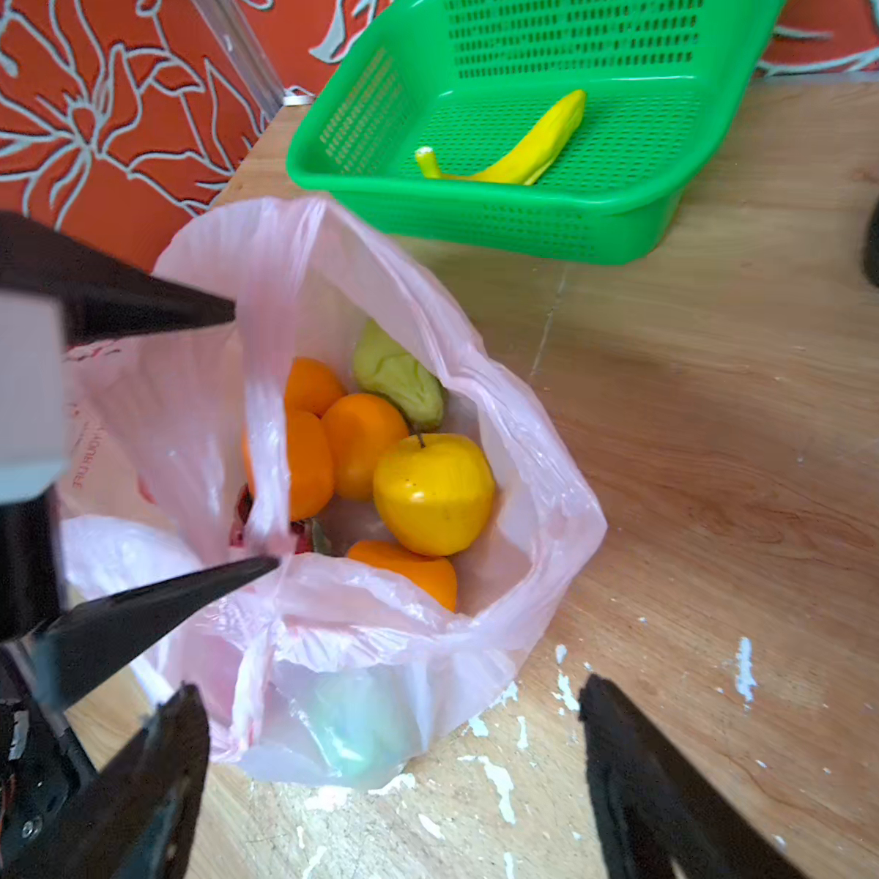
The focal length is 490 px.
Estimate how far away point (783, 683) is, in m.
0.245
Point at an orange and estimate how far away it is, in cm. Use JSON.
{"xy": [365, 425], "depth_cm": 35.1}
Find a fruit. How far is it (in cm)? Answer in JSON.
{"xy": [434, 483], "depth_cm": 29.4}
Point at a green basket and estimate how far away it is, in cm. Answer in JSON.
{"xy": [453, 71], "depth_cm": 54.9}
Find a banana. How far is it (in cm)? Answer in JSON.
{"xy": [537, 151], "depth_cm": 42.9}
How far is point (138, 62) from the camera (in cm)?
63.6
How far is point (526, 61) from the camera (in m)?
0.500
